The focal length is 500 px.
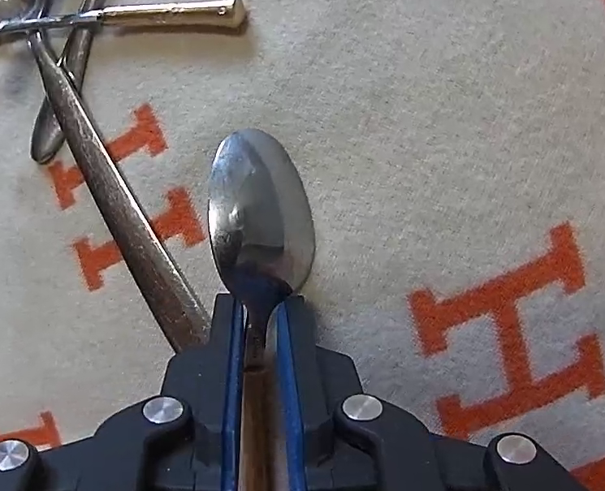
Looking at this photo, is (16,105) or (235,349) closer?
(235,349)

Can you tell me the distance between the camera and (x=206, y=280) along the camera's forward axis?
136 millimetres

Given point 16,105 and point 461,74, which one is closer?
point 461,74

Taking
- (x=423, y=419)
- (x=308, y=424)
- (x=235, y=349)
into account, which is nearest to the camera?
(x=308, y=424)

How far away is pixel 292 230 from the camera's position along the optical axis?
0.123m

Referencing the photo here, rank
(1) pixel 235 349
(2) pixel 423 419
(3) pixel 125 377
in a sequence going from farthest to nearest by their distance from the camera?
(3) pixel 125 377 → (2) pixel 423 419 → (1) pixel 235 349

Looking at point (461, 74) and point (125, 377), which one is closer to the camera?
point (461, 74)

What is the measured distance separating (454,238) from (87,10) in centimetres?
13.3

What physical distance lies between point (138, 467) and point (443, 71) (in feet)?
0.361

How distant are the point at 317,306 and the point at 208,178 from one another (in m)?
0.046

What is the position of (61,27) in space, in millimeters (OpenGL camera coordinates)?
(-81, 73, -143)

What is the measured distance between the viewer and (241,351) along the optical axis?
3.89 inches

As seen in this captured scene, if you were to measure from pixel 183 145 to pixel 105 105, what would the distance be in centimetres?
3.3

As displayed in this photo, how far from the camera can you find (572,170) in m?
0.110

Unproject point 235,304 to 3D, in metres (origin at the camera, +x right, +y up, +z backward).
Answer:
(-0.016, -0.014, -0.116)

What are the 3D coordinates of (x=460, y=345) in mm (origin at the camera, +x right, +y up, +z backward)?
(39, -25, -119)

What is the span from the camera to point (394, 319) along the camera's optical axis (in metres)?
0.123

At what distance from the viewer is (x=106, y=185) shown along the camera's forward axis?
0.142 m

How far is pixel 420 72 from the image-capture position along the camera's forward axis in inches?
4.68

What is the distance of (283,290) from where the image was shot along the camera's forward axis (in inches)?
4.82

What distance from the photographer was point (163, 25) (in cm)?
13.7

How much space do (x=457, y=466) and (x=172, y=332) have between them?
0.092 metres

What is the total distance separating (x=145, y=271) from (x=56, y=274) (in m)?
0.038
